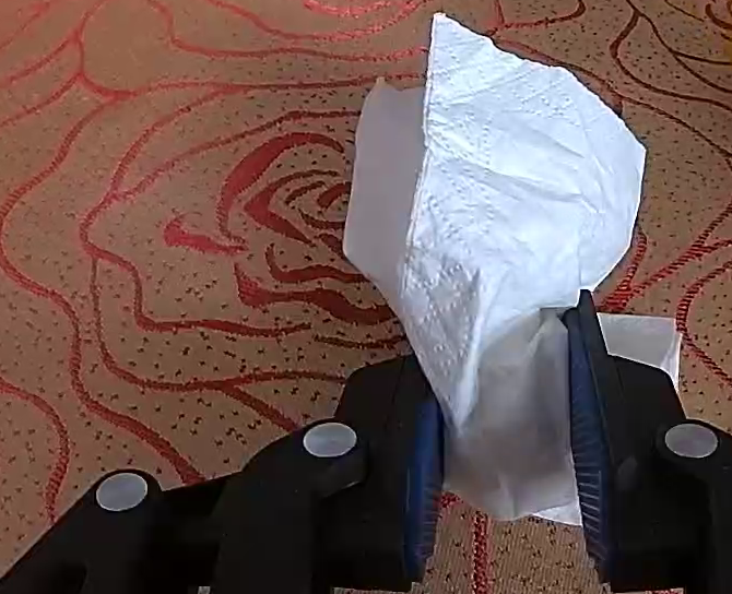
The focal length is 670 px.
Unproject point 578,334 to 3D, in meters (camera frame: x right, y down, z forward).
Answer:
(0.031, 0.006, 0.097)

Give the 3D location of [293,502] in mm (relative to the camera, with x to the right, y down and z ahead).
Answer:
(-9, 23, 72)

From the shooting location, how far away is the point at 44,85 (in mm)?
160

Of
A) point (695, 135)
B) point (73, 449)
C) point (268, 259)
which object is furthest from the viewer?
point (695, 135)

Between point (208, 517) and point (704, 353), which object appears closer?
point (208, 517)

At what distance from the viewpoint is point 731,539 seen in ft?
0.191

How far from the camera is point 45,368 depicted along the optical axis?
0.406 ft

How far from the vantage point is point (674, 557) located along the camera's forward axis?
0.064 meters

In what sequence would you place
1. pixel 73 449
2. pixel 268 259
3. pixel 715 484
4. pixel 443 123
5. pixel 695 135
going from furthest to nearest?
pixel 695 135 → pixel 268 259 → pixel 73 449 → pixel 443 123 → pixel 715 484

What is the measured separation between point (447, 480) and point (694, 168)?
11.0 centimetres

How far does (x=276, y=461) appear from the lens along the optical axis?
7.9cm

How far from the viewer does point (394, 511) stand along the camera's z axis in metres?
0.075

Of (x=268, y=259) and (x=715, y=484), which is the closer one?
(x=715, y=484)

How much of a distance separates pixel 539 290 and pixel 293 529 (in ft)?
0.172

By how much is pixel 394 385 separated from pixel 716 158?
0.120 metres

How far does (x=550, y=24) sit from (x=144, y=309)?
0.140 meters

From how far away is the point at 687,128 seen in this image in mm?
165

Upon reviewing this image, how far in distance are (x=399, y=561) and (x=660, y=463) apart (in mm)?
32

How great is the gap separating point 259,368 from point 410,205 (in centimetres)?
5.1

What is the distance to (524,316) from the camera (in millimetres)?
99

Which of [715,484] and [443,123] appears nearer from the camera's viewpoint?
[715,484]

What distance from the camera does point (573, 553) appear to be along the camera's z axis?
0.111 meters

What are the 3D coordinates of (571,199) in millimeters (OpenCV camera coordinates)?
(32, -15, 101)
